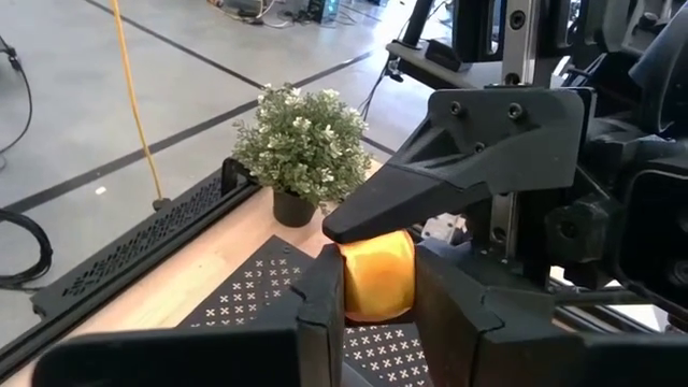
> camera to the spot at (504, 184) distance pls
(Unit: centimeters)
approx. 11.2 centimeters
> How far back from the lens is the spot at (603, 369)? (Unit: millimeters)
approx. 36 millimeters
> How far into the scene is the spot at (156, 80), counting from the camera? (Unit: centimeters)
approx. 275.8 centimeters
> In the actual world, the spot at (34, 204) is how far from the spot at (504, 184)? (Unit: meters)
approx. 2.073 meters
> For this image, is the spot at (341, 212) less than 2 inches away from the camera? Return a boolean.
false
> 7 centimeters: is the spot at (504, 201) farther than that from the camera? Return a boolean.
true
